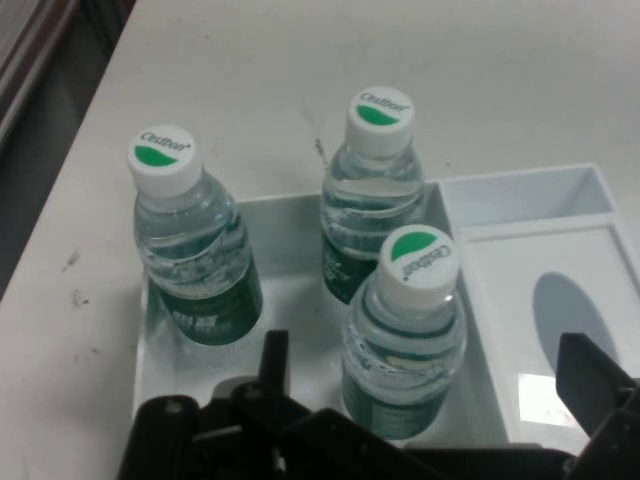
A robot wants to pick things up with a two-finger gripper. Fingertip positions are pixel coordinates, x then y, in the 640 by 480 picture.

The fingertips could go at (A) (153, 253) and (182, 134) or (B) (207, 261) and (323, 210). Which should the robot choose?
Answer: A

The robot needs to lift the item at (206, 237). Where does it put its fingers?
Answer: [[118, 221], [235, 179]]

